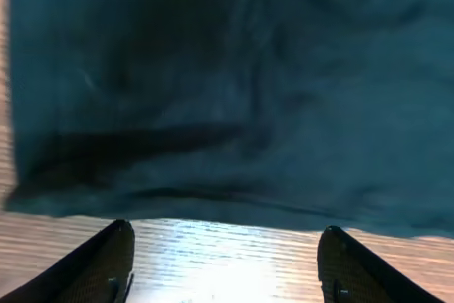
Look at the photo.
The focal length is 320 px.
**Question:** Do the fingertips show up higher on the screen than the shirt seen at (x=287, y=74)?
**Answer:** No.

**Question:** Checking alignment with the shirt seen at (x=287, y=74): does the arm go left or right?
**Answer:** To reach the shirt seen at (x=287, y=74), the hand has to go right.

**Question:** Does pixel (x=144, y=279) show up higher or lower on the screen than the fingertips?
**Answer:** Pixel (x=144, y=279) is lower in the 2D image.

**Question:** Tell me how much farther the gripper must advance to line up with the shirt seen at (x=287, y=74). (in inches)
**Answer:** The shirt seen at (x=287, y=74) lies ahead of the gripper tips, along the gripper axis, by 2.7 inches.

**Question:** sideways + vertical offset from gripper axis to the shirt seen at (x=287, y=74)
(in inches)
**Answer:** To line the gripper up with the shirt seen at (x=287, y=74) in its own frame, it should move 1.0 inches to the right and 1.1 inches up.

